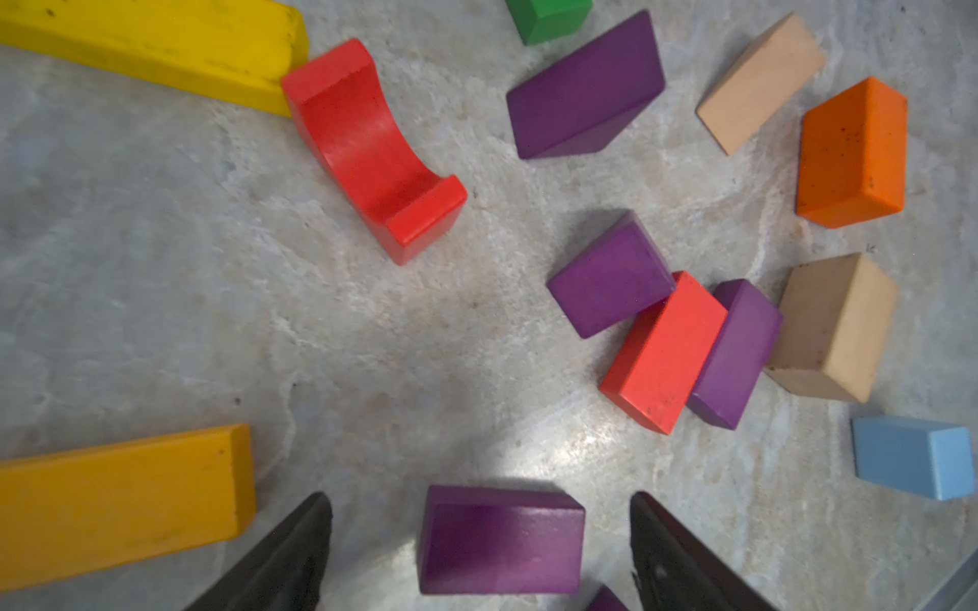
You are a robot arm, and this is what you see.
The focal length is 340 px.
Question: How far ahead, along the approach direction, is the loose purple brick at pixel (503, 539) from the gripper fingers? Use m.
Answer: approximately 0.010m

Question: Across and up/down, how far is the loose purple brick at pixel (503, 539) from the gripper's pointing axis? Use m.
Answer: right by 0.007m and down by 0.032m

